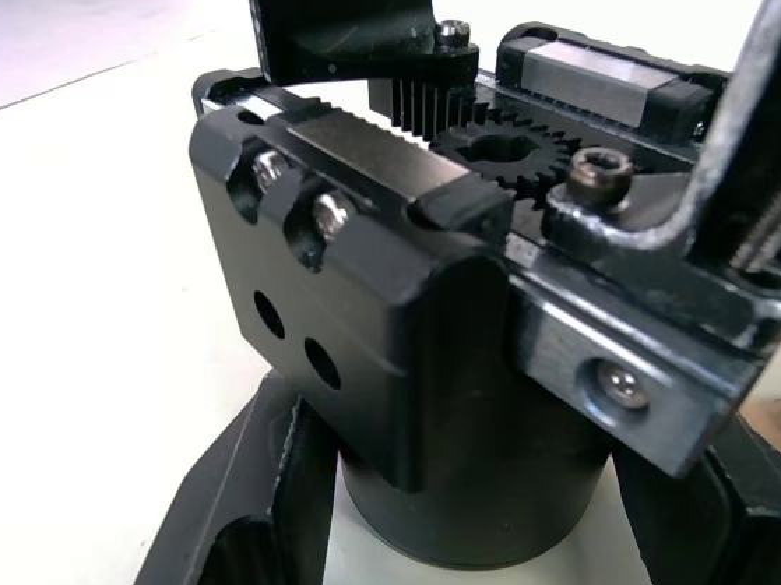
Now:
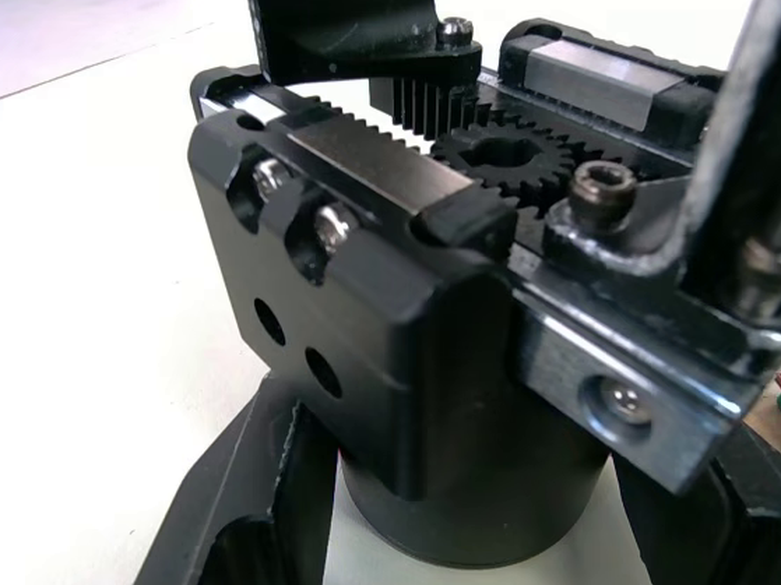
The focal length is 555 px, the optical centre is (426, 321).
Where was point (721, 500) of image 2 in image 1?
on the gripper
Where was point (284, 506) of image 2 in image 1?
on the gripper
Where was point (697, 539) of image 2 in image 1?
on the gripper
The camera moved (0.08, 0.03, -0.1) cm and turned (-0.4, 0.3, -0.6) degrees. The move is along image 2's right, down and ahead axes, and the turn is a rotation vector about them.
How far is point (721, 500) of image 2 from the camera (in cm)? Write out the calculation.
Same point in image 1: it moves with the camera, so can't triangulate
Depth ~ 6.1 cm
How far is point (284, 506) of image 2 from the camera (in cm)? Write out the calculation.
Same point in image 1: it moves with the camera, so can't triangulate
Depth ~ 6.1 cm
